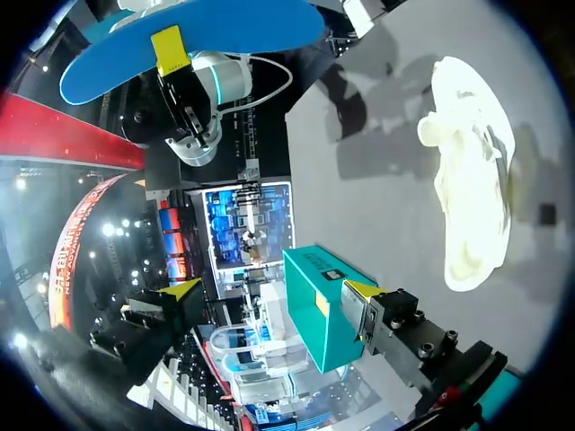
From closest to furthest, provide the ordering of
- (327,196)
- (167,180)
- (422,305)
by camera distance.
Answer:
(422,305), (327,196), (167,180)

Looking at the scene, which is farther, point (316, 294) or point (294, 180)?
point (294, 180)

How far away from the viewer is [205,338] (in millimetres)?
5839

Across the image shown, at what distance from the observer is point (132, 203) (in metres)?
4.620

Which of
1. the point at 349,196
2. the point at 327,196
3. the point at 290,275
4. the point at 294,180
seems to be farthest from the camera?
the point at 294,180

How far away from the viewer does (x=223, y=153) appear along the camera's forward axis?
2.298 m

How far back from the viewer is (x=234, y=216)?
5.938 metres

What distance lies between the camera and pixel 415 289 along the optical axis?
281 mm

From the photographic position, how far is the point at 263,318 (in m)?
5.511

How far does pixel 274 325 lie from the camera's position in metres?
4.861

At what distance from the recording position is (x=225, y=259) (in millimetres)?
6072

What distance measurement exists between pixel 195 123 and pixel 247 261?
630.6 cm

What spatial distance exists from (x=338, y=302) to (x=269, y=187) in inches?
202.29

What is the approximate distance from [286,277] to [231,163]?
1952mm

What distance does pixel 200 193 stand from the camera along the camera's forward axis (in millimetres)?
5863

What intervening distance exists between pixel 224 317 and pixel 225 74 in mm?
7215

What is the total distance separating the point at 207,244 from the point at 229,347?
12.120ft

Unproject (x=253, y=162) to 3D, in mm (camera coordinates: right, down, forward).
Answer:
(-337, -678, 2405)

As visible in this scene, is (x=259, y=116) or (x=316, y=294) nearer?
(x=316, y=294)

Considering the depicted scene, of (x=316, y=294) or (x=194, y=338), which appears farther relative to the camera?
(x=194, y=338)

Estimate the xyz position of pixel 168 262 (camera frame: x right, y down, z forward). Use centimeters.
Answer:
(-378.9, 165.8, 554.8)

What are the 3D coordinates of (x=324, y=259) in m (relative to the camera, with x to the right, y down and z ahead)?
(0.145, 0.147, 0.587)

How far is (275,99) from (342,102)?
2.190m
